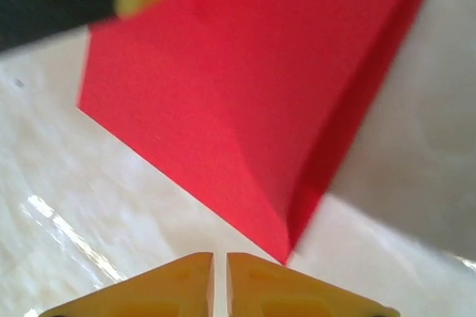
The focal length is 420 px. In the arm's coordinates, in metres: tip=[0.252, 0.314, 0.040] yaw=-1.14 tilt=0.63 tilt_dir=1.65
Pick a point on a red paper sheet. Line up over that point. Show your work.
Red paper sheet: at (241, 84)
Where the gripper would land: (283, 216)
Offset right in the picture ≈ -0.014 m
Offset up in the picture ≈ 0.037 m
Picture right, in the arm's axes = (cos(yaw), sin(yaw)) = (cos(-1.14), sin(-1.14)) = (0.418, -0.909)
Picture up, in the arm's axes = (-sin(yaw), cos(yaw)) = (0.909, 0.418)
Move = offset right · picture right + offset up · picture up = -0.014 · (0.418, -0.909) + 0.037 · (0.909, 0.418) = (0.028, 0.028) m
Target = tip + move = (0.252, 0.314) + (0.028, 0.028) = (0.280, 0.342) m
Length of the move = √(0.028² + 0.028²) = 0.040 m
Lined up to begin with (within 0.02 m)? 0.040 ≥ 0.02, so no
